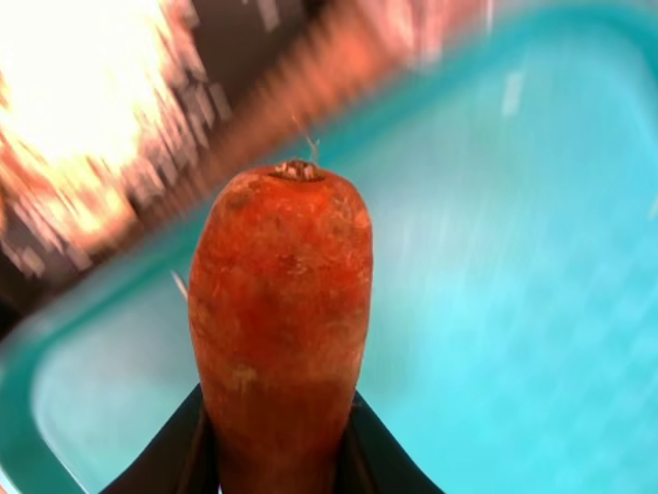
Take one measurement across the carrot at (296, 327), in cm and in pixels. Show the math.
Real size ≈ 2.9 cm
Edges: (189, 327), (368, 327)
Apparent size = 368 - 189 = 179 px
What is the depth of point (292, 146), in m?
0.166
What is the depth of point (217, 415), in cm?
7.6
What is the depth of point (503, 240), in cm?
16.7
